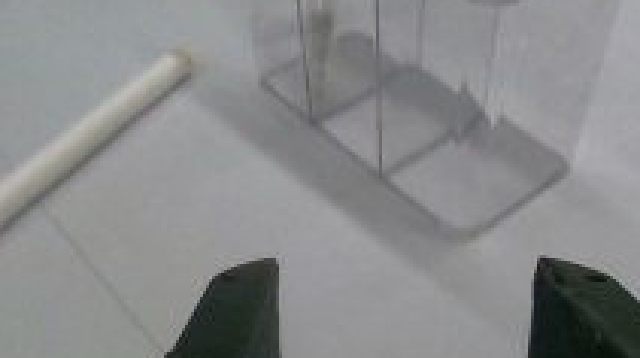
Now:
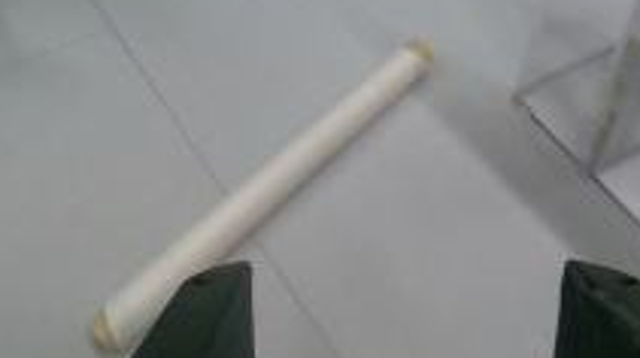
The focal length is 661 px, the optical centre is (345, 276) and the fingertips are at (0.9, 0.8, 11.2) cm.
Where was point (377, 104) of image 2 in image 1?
[145, 97]
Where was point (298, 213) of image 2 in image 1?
[80, 184]
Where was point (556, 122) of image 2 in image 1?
[292, 94]
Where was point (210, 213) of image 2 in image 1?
out of view
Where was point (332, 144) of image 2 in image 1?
[104, 128]
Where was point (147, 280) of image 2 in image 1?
out of view
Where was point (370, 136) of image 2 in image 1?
[142, 122]
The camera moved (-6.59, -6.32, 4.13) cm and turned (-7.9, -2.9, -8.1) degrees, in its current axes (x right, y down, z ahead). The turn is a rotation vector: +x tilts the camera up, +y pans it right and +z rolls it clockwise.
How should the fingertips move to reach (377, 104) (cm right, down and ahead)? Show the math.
Same point in image 1: (145, 97)
Lens distortion: small
With the camera's turn undone = (145, 97) rotated by (7.9, 2.9, 8.1) degrees = (206, -28)
Shift in x = 206 - 377 = -171 px
Pixels from centre = 206 - 345 = -139 px
Depth = (focal length * move right - pixels from centre * move ahead) / shift = (661 * (-6.59) - (-139) * 4.13) / (-171) = (-4355.99 - (-574.07)) / (-171) = -3781.92 / (-171) = 22.1 cm
Right of the camera = (x - centre x) * depth / focal length = (377 - 345) * 22.1 / 661 = 1.1 cm
Down from the camera = (y - centre y) * depth / focal length = (104 - 276) * 22.1 / 661 = -5.8 cm
Offset = (right, down, depth) - fingertips = (1.1, -5.8, 22.1) - (0.9, 0.8, 11.2) = (0.2, -6.6, 10.9) cm
Between the fingers? no
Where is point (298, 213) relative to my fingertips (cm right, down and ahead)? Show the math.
Same point in image 1: (80, 184)
Lens distortion: small
With the camera's turn undone = (80, 184) rotated by (7.9, 2.9, 8.1) degrees = (132, 56)
Shift in x = 132 - 298 = -166 px
Pixels from centre = 132 - 345 = -213 px
Depth = (focal length * move right - pixels from centre * move ahead) / shift = (661 * (-6.59) - (-213) * 4.13) / (-166) = (-4355.99 - (-879.69)) / (-166) = -3476.3 / (-166) = 20.9 cm
Right of the camera = (x - centre x) * depth / focal length = (298 - 345) * 20.9 / 661 = -1.5 cm
Down from the camera = (y - centre y) * depth / focal length = (213 - 276) * 20.9 / 661 = -2.0 cm
Offset = (right, down, depth) - fingertips = (-1.5, -2.0, 20.9) - (0.9, 0.8, 11.2) = (-2.4, -2.8, 9.7) cm
Between the fingers? no
